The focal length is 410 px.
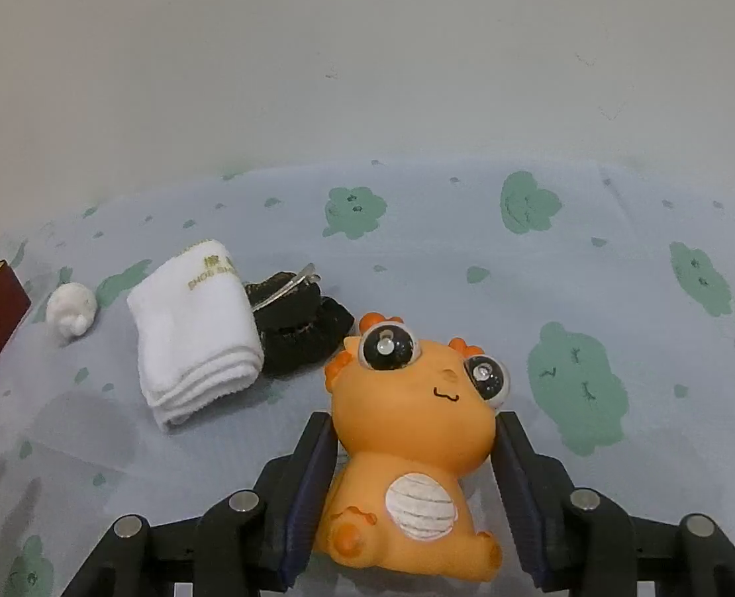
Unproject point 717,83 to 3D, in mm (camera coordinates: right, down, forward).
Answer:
(294, -197, 216)

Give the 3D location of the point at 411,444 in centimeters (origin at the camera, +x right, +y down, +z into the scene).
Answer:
(1.0, 3.5, 9.2)

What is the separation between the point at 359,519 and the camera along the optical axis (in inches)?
3.03

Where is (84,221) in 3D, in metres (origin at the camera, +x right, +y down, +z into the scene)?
(-0.344, -0.096, 0.399)

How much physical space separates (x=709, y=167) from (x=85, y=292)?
530mm

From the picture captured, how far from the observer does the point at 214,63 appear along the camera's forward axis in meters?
0.307

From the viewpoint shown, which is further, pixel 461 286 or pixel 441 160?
pixel 441 160

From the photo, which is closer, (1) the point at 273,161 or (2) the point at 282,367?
(2) the point at 282,367

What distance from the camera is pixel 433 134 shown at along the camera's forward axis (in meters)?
0.321

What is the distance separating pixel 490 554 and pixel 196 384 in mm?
129

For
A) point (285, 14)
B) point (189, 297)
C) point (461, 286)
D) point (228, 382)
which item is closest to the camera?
point (228, 382)

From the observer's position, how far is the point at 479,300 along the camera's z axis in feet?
0.670

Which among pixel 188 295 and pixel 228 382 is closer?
pixel 228 382

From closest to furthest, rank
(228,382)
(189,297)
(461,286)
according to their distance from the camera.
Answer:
(228,382)
(189,297)
(461,286)

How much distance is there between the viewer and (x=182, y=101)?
33.5 cm

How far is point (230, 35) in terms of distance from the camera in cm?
28.9

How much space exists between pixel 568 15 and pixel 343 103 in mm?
200

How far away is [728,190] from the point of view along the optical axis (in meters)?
0.261

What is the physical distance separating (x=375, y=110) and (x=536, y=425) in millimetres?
278

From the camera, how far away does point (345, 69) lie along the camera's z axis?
0.299 m

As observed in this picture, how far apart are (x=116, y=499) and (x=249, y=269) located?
0.162 meters

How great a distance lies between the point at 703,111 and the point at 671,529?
364 millimetres

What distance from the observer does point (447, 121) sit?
12.26 inches
